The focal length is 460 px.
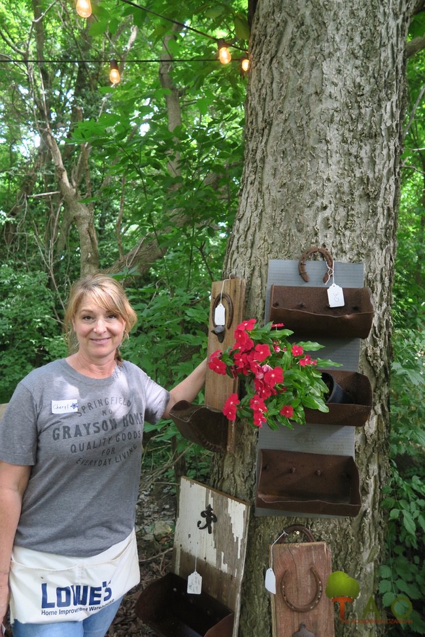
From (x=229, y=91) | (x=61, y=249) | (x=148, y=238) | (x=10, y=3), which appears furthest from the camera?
(x=61, y=249)

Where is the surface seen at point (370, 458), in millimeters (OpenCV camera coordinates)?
(602, 536, 1760)

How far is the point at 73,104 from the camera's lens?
9172mm

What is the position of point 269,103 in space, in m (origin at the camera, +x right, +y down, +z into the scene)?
(0.22, -0.82, 1.77)

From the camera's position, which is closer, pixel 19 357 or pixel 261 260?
pixel 261 260

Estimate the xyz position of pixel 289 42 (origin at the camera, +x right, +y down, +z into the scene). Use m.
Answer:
(0.29, -1.03, 1.73)

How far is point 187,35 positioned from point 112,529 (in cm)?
655

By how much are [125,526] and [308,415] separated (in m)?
0.77

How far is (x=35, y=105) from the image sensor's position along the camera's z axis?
7.45 metres

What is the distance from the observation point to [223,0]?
2.38 meters

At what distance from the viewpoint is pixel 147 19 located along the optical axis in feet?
10.2

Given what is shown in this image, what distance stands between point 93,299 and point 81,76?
9.18 metres

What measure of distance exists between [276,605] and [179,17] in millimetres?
2809

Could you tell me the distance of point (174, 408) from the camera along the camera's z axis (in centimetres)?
171

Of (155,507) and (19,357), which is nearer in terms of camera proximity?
(155,507)

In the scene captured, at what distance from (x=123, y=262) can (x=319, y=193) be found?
372 centimetres

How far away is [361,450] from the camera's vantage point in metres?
1.74

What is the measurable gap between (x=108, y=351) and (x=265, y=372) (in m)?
0.60

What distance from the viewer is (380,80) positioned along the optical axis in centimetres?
170

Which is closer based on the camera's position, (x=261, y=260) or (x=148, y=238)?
(x=261, y=260)

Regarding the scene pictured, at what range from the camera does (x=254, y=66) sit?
1.86 meters

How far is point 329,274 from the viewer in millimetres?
1639

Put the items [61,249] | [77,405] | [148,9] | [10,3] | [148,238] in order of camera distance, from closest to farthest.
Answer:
1. [77,405]
2. [148,9]
3. [148,238]
4. [10,3]
5. [61,249]
